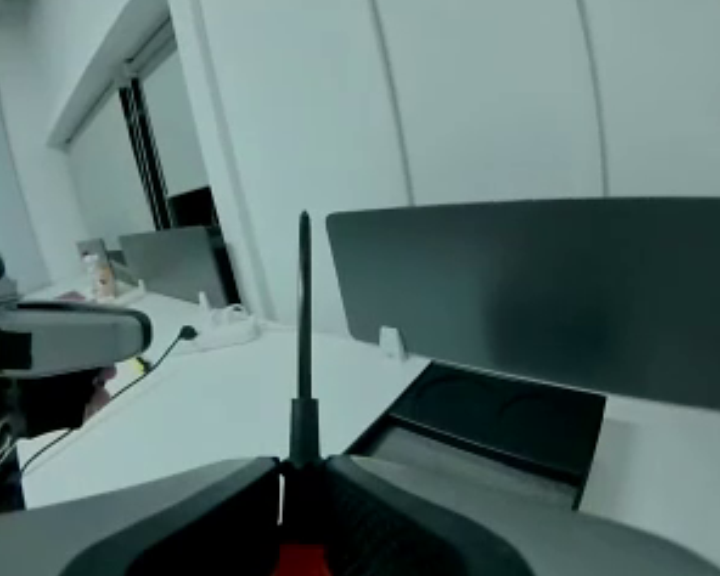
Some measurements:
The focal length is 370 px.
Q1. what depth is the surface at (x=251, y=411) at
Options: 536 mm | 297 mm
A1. 536 mm

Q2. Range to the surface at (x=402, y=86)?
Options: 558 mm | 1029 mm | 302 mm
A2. 558 mm

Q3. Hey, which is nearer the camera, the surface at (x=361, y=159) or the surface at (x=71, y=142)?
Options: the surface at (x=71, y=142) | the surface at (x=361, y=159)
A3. the surface at (x=361, y=159)

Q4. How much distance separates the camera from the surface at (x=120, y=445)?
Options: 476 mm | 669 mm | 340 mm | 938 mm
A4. 476 mm

